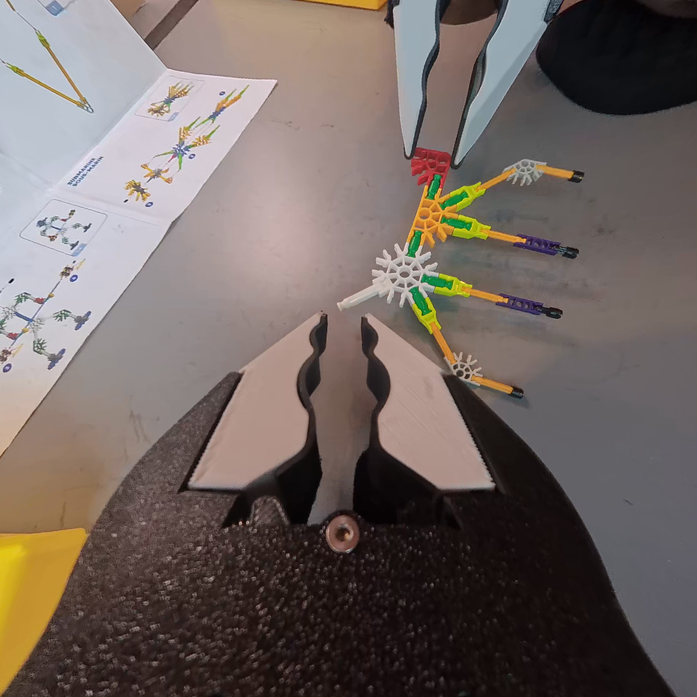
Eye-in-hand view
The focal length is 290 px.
What's the depth to pixel column 336, row 351, in centimetres? Reply in plain English. -> Pixel column 336, row 351 appears at a camera distance of 17.9 cm.
Work out how far pixel column 265, row 486 is from pixel column 336, row 351. Give it in centimetres. Reply in plain English. -> The Euclidean distance from pixel column 265, row 486 to pixel column 336, row 351 measures 11.9 cm.
If you stretched a string from pixel column 541, row 328 straight to pixel column 78, row 15, how long would it be, in centimetres? Reply in plain English. -> Measured in 3D, the distance from pixel column 541, row 328 to pixel column 78, row 15 is 46.9 cm.
camera to pixel column 612, row 404 distance pls
Give it in centimetres. Reply in plain English. -> Measured from the camera, pixel column 612, row 404 is 14.7 cm away.
Pixel column 561, row 62 is how far from the camera, in centimetres? Reply in plain English. -> Relative to the camera, pixel column 561, row 62 sits at a depth of 22.6 cm.
What's the depth of pixel column 265, row 486 in this frame, in centimetres? Reply in plain English. -> Seen from the camera, pixel column 265, row 486 lies at a depth of 6.4 cm.
